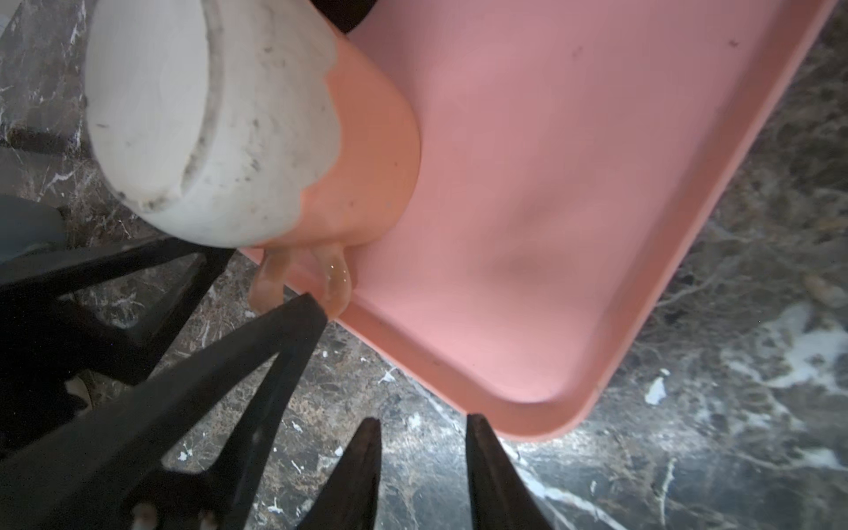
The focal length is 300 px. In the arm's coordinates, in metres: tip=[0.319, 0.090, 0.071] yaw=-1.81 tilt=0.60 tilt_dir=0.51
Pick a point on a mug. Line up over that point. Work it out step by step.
Mug: pixel (254, 133)
Spot straight below the gripper: (470, 366)
Gap right in the image ≈ -0.035 m
Gap up in the image ≈ 0.083 m
Image right, in the arm's axes = (cos(yaw), sin(yaw)) = (cos(-1.81), sin(-1.81)) = (-0.237, -0.972)
Image up, in the arm's axes = (-sin(yaw), cos(yaw)) = (0.972, -0.237)
Move = gap right * image right + gap up * image up = -0.035 * (-0.237, -0.972) + 0.083 * (0.972, -0.237) = (0.089, 0.014) m
Target = tip + move = (0.319, 0.090) + (0.089, 0.014) = (0.408, 0.104) m
Length of the move = sqrt(0.089^2 + 0.014^2) = 0.090 m
Already lined up (within 0.02 m)? 0.090 >= 0.02, so no
